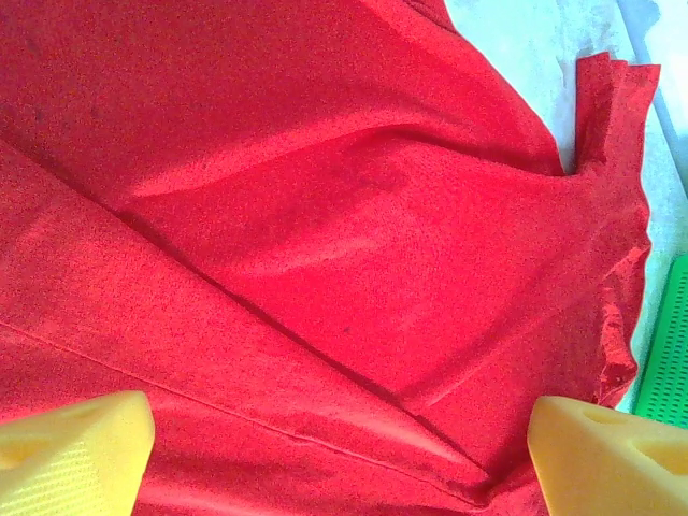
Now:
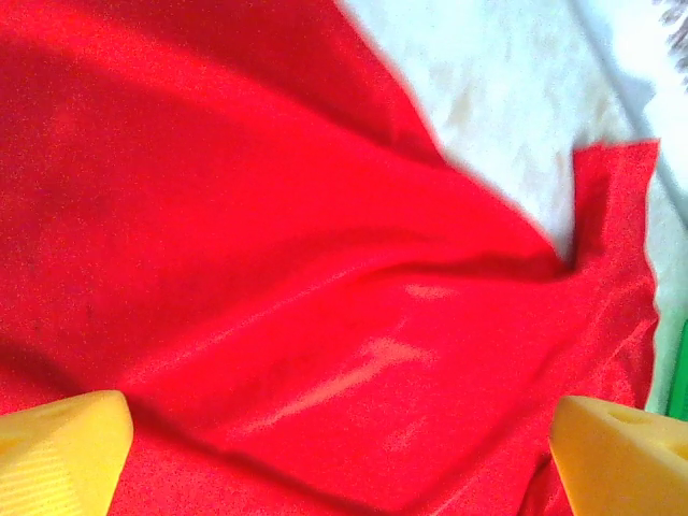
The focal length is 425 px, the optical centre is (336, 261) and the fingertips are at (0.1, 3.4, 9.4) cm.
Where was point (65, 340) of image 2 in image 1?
[68, 134]
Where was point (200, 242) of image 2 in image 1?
[203, 63]
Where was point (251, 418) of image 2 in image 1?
[256, 263]
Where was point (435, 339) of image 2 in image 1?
[438, 220]
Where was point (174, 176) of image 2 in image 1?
out of view
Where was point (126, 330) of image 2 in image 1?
[130, 139]
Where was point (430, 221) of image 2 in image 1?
[437, 95]
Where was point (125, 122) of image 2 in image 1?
out of view
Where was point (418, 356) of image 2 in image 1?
[421, 234]
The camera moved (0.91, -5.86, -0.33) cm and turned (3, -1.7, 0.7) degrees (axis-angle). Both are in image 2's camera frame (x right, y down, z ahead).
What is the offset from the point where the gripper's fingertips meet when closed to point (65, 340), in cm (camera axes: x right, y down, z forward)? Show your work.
In image 1: (68, 134)
Lens distortion: small
Corrected for the turn = (68, 134) rotated by (-3, 1.7, -0.7) degrees = (87, 163)
Disparity in y = 163 − 340 = -177 px
Pixels from centre = 163 − 261 = -98 px
Depth = (focal length × move down − pixels from centre × move ahead) / disparity = (425 × (-5.86) − (-98) × (-0.33)) / (-177) = (-2490.5 − 32.34) / (-177) = -2522.84 / (-177) = 14.3 cm
Right of the camera ≈ -9.3 cm
Down from the camera ≈ 2.7 cm
Offset = (right, down, depth) − fingertips = (-9.3, 2.7, 14.3) − (0.1, 3.4, 9.4) = (-9.4, -0.7, 4.9) cm
Between the fingers? no
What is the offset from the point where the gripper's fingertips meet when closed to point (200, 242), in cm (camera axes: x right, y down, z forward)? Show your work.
In image 1: (203, 63)
Lens distortion: small
Corrected for the turn = (203, 63) rotated by (-3, 1.7, -0.7) degrees = (217, 93)
Disparity in y = 93 − 242 = -149 px
Pixels from centre = 93 − 261 = -168 px
Depth = (focal length × move down − pixels from centre × move ahead) / disparity = (425 × (-5.86) − (-168) × (-0.33)) / (-149) = (-2490.5 − 55.44) / (-149) = -2545.94 / (-149) = 17.1 cm
Right of the camera = (x − centre x) × depth / focal length = (200 − 336) × 17.1 / 425 = -5.5 cm
Down from the camera = (y − centre y) × depth / focal length = (242 − 261) × 17.1 / 425 = -0.8 cm
Offset = (right, down, depth) − fingertips = (-5.5, -0.8, 17.1) − (0.1, 3.4, 9.4) = (-5.6, -4.2, 7.7) cm
Between the fingers? no
